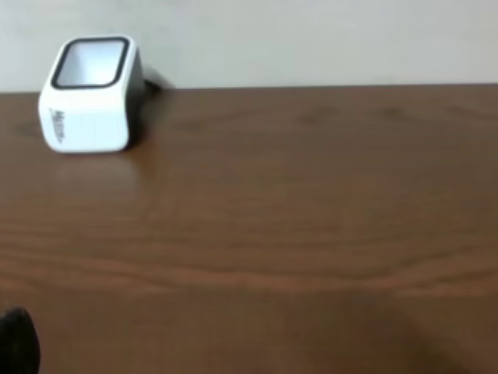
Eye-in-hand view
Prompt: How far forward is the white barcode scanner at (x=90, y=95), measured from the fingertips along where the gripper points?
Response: Approx. 383 millimeters.

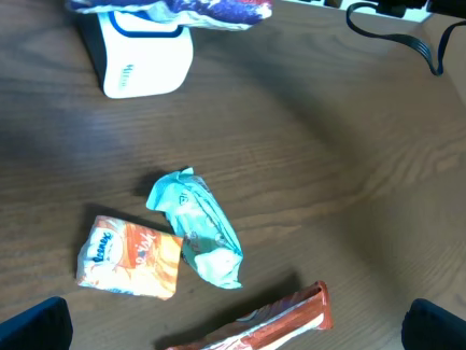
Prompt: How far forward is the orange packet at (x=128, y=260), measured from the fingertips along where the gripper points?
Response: Approx. 149 millimeters.

